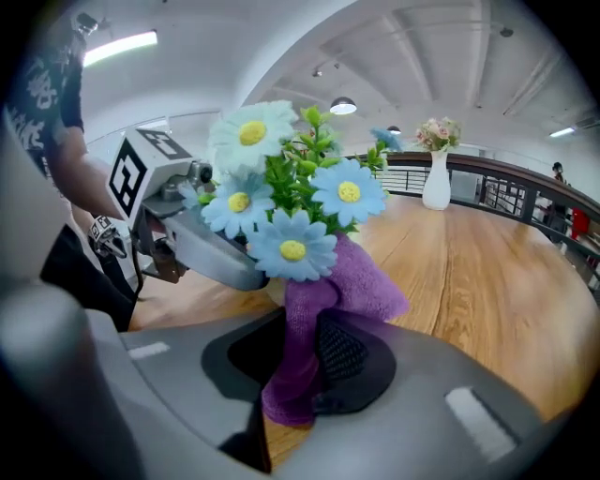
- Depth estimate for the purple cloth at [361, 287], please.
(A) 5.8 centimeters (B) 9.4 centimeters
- (B)
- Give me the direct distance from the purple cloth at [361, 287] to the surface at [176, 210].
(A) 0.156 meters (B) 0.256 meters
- (A)
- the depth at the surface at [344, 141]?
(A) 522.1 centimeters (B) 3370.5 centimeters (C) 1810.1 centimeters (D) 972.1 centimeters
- (A)
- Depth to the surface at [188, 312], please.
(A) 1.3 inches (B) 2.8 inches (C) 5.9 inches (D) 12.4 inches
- (C)
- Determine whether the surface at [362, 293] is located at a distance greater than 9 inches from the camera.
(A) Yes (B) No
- (B)
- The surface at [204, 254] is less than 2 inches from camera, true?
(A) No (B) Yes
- (A)
